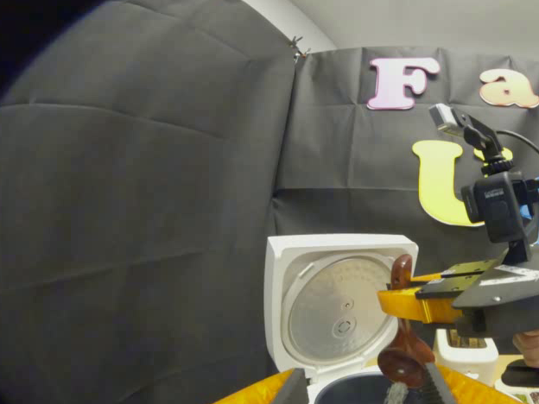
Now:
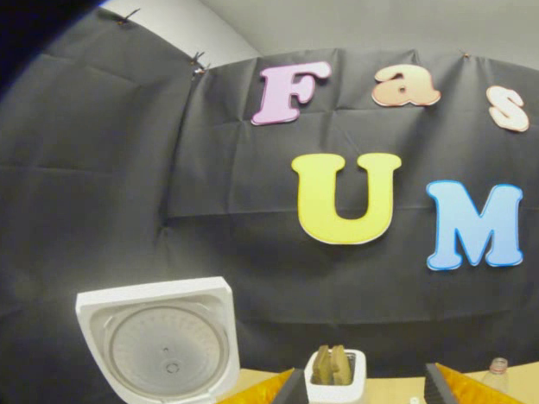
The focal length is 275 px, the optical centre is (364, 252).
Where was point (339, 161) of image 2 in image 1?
[457, 149]
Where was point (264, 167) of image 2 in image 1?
[383, 149]
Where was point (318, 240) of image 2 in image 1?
[437, 220]
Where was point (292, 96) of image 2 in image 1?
[405, 86]
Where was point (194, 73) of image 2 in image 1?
[295, 56]
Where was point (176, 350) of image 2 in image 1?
[352, 306]
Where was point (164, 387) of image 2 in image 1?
[322, 349]
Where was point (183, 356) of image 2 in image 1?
[357, 315]
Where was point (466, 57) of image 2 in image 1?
out of view
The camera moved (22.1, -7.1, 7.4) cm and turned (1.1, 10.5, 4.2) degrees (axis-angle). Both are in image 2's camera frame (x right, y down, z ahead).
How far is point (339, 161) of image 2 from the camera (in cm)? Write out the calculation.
Same point in image 1: (457, 149)
Lens distortion: too large to triangulate
Estimated depth: about 86.2 cm
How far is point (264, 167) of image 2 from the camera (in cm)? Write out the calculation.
Same point in image 1: (383, 149)
Lens distortion: too large to triangulate
Estimated depth: about 87.2 cm
